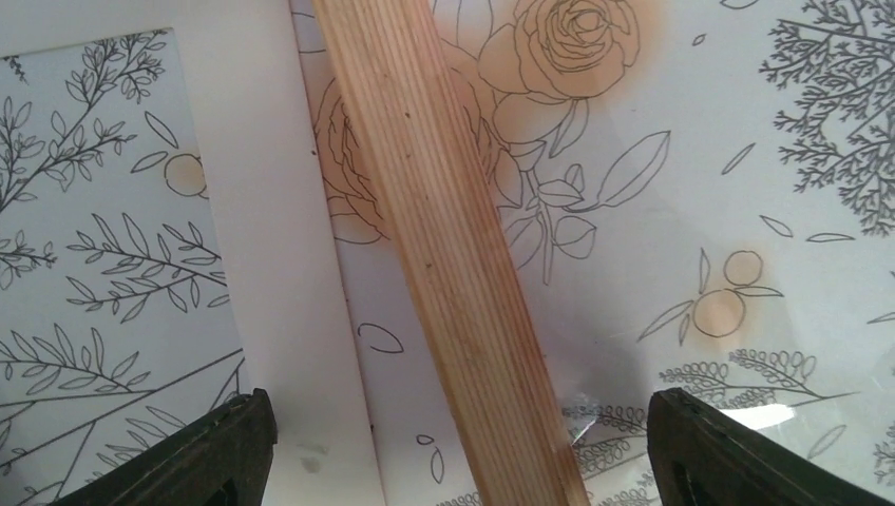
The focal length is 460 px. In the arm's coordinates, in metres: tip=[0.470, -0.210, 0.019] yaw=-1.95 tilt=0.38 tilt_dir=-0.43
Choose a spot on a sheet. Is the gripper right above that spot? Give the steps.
Sheet: pixel (682, 121)
Spot straight below the gripper: (458, 416)
Gap right in the picture ≈ 0.049 m
Gap up in the picture ≈ 0.060 m
Picture right, in the arm's axes = (cos(yaw), sin(yaw)) = (cos(-1.95), sin(-1.95)) = (-0.370, -0.929)
Picture up, in the arm's axes = (-sin(yaw), cos(yaw)) = (0.929, -0.370)
Move = gap right × picture right + gap up × picture up = 0.049 × (-0.370, -0.929) + 0.060 × (0.929, -0.370) = (0.038, -0.068) m
New position = tip + move = (0.470, -0.210) + (0.038, -0.068) = (0.508, -0.278) m
Length of the move = √(0.038² + (-0.068)²) = 0.078 m
Lined up (within 0.02 m)? 0.078 ≥ 0.02, so no
